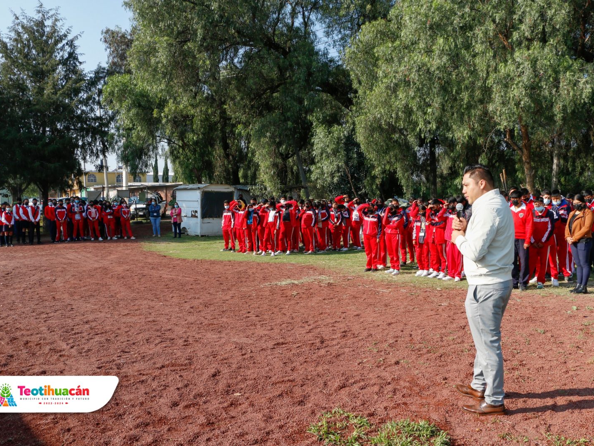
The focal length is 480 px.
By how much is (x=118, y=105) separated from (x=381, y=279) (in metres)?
23.6

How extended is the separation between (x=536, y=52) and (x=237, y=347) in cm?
1418

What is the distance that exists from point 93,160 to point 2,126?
6.19 m

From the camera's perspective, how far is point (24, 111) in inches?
1064

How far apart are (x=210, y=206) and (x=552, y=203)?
55.5ft

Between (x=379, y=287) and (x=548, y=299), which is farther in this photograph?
(x=379, y=287)

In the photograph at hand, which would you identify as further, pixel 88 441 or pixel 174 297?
pixel 174 297

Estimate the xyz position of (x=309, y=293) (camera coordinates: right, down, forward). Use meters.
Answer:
(0.27, 1.47, 10.13)

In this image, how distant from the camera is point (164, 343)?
6.60m

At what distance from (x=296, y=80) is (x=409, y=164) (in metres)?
6.86

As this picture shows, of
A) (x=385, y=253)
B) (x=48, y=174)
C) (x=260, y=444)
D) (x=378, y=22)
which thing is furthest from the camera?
(x=48, y=174)

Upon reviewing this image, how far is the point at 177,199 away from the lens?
25.9 m

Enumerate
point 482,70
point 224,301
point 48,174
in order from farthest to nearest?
point 48,174 → point 482,70 → point 224,301

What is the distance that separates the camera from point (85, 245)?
21.4 meters

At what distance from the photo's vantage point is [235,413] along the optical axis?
4.46 meters

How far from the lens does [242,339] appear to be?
6.77 metres

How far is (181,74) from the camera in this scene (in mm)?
23509

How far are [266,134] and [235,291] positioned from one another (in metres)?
14.7

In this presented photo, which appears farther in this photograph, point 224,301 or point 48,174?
point 48,174

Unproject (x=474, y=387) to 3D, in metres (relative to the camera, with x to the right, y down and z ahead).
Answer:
(1.69, 1.57, 4.63)

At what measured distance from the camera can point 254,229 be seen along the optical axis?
1759 centimetres

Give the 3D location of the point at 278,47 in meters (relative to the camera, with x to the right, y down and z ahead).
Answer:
(-0.95, -8.97, 24.66)

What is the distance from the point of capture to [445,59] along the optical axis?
17215 mm
